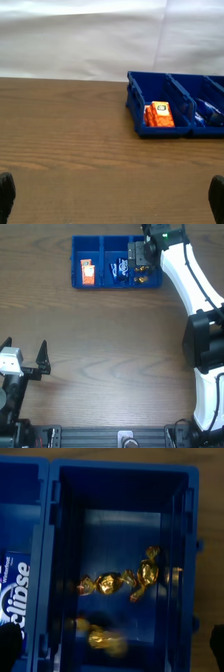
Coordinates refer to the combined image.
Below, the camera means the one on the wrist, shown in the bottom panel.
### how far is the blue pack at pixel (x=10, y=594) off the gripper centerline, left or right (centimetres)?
8.6cm left, more or less.

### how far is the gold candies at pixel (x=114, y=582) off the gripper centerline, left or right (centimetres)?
0.6cm left, more or less.

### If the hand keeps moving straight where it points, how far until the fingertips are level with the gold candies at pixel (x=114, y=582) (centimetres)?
9.2cm along the approach axis.

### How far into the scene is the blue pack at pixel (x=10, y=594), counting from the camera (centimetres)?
The blue pack at pixel (x=10, y=594) sits about 16.0cm away.

